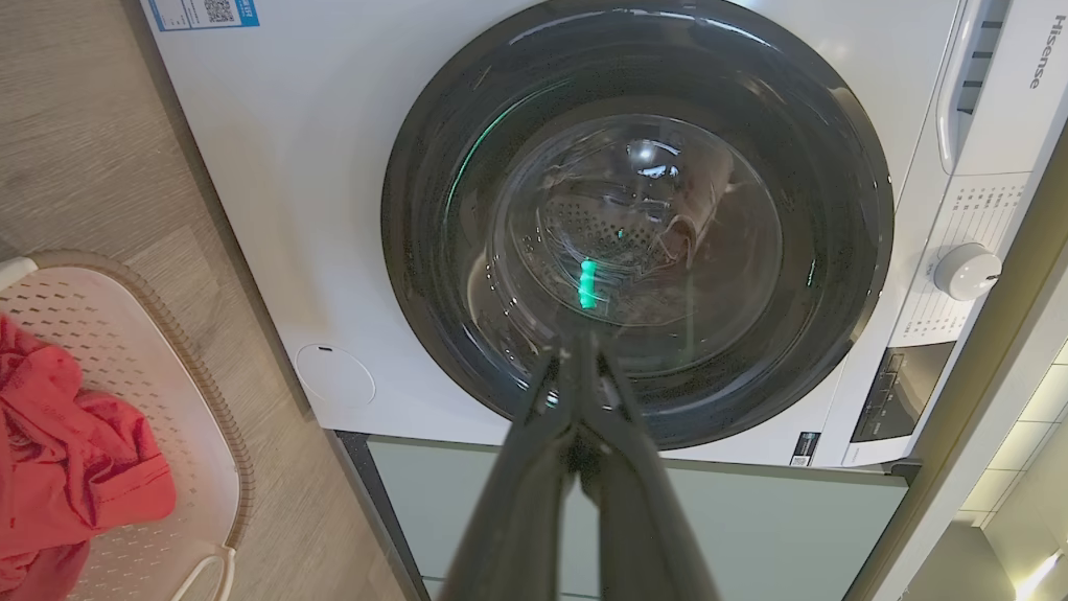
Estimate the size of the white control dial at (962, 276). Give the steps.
True size ≈ 5.6 cm
Opposite edges: (948, 295), (985, 247)
Size in pixels = sqrt((985 - 948)^2 + (295 - 247)^2) = 61 px
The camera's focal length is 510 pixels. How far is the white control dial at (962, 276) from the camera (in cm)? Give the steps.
Distance = focal length * true size / size in pixels = 510 * 5.6 / 61 = 46.8 cm
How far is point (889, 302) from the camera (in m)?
0.52
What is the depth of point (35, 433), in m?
0.34
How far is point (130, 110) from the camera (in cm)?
47.5
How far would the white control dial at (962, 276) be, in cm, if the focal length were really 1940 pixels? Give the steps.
Distance = focal length * true size / size in pixels = 1940 * 5.6 / 61 = 178.1 cm
